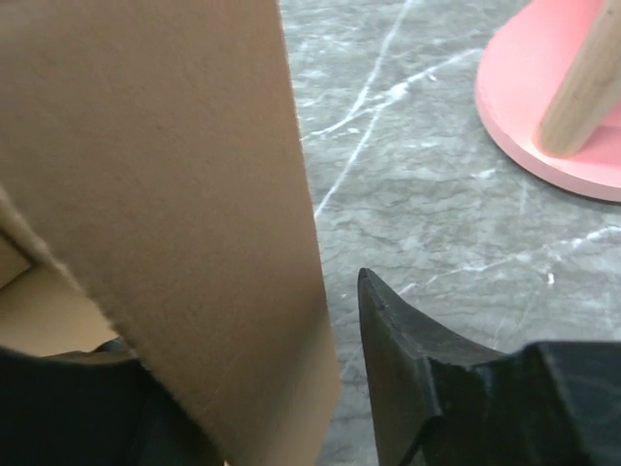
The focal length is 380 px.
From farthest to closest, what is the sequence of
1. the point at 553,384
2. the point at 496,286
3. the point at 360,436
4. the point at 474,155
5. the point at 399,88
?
1. the point at 399,88
2. the point at 474,155
3. the point at 496,286
4. the point at 360,436
5. the point at 553,384

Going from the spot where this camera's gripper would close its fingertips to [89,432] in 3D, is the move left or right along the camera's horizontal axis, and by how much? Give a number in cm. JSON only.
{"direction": "left", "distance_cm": 2.6}

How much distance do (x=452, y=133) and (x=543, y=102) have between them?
62 mm

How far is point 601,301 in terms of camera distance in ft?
0.737

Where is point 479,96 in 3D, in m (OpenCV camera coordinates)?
(0.118, -0.098, 0.275)

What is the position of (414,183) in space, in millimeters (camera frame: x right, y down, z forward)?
(70, -35, 277)

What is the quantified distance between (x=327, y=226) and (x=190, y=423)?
0.200m

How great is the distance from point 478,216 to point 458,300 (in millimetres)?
62

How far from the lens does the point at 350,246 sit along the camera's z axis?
0.262 m

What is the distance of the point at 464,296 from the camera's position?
0.237 m

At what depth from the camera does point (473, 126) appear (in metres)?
0.292

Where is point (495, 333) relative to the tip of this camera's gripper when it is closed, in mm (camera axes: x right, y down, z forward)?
(111, 42, 76)

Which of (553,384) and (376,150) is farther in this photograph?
(376,150)

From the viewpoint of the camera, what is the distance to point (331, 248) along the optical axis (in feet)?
0.866

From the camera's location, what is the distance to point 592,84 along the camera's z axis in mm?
189

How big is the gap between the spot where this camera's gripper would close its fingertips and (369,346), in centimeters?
4.1

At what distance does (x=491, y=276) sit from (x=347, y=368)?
0.107 metres

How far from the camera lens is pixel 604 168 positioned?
23.1 centimetres

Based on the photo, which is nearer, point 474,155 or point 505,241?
point 505,241

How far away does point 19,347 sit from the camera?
25.6cm

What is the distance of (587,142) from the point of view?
239mm

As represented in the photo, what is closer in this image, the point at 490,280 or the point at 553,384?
the point at 553,384

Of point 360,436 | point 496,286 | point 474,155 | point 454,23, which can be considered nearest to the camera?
point 360,436

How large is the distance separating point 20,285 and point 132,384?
0.291 meters

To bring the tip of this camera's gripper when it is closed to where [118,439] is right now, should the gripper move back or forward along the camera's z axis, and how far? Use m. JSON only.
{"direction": "back", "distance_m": 0.091}

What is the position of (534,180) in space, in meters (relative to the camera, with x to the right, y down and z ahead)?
(0.151, -0.036, 0.265)

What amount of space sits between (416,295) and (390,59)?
21.4 centimetres
